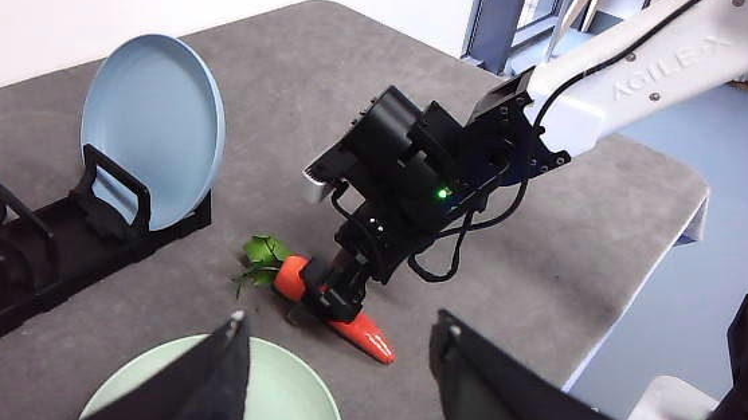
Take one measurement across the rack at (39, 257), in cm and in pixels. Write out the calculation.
Real size ≈ 12.5 cm
Edges: (0, 182), (62, 301)
Apparent size = √((62 − 0)² + (301 − 182)²) = 134 px
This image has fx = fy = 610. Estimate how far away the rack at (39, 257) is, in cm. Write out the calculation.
Distance = focal length × real size / apparent size = 610 × 12.5 / 134 = 56.9 cm
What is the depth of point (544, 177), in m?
0.830
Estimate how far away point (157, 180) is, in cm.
63.3
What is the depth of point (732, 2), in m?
0.373
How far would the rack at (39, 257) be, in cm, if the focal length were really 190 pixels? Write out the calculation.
Distance = focal length × real size / apparent size = 190 × 12.5 / 134 = 17.7 cm
